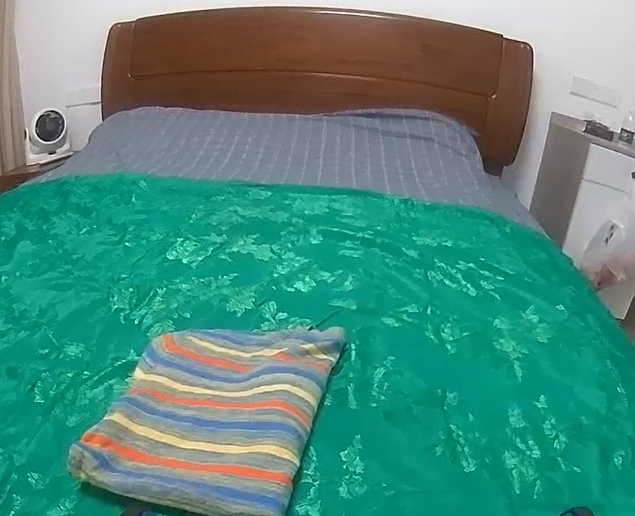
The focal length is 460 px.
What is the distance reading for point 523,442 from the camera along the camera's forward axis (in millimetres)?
399

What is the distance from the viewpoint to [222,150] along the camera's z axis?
145.5 centimetres

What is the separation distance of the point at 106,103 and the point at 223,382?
73.71 inches

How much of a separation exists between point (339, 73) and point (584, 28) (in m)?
1.082

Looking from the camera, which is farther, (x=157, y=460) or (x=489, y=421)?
(x=489, y=421)

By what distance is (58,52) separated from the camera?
6.279 ft

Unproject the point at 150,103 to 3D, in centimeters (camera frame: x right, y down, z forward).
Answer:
(-71.5, -69.8, 183.9)

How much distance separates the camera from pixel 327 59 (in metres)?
1.733

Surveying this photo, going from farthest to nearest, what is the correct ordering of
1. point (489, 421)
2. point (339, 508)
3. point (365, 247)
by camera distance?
point (365, 247) → point (489, 421) → point (339, 508)

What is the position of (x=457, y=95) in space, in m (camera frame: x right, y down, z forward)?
(0.528, -0.670, 1.705)

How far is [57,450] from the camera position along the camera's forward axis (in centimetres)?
35.5

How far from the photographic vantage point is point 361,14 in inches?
65.74

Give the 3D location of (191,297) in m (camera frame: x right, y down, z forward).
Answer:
(-0.174, 0.049, 0.623)

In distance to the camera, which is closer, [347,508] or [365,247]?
[347,508]

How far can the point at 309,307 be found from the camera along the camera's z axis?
24.10 inches

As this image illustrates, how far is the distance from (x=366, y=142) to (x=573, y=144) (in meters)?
0.792

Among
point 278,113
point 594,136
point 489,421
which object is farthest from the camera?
point 278,113

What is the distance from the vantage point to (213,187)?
1.146m

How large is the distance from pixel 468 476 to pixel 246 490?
0.200 m

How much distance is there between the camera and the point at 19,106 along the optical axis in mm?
2022

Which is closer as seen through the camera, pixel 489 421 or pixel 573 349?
pixel 489 421

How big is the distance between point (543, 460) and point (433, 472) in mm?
119

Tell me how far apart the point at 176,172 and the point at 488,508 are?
3.935 ft
